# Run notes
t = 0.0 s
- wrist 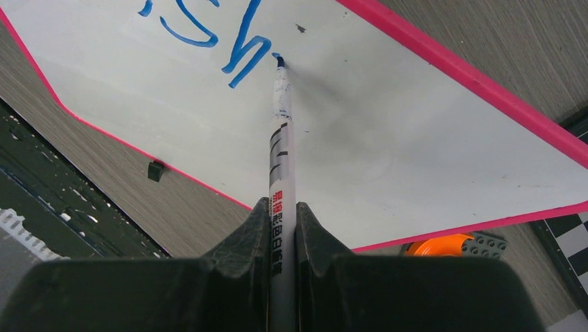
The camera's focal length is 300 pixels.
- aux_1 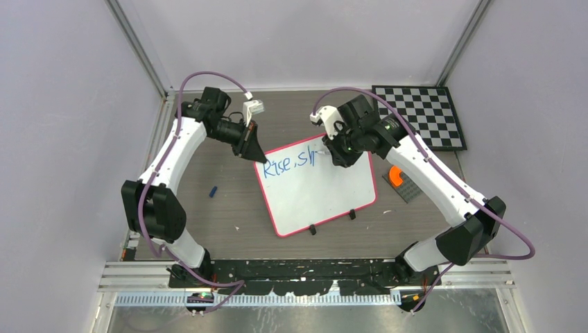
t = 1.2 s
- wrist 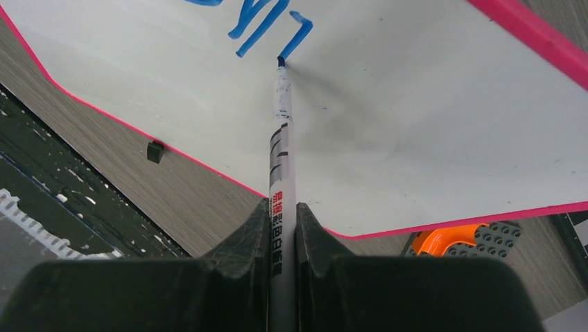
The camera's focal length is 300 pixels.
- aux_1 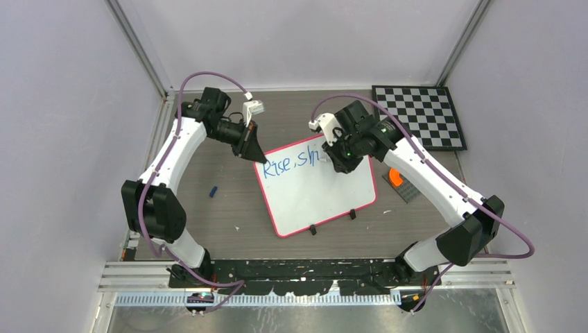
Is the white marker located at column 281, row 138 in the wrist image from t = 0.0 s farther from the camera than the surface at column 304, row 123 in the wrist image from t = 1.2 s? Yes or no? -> No
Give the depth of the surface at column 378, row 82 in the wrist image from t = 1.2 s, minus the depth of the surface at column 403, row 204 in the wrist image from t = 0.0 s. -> -8.0 cm
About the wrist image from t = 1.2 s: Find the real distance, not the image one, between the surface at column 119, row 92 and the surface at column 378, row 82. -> 21.7 cm
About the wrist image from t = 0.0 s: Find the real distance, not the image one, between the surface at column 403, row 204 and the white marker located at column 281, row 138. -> 12.7 cm
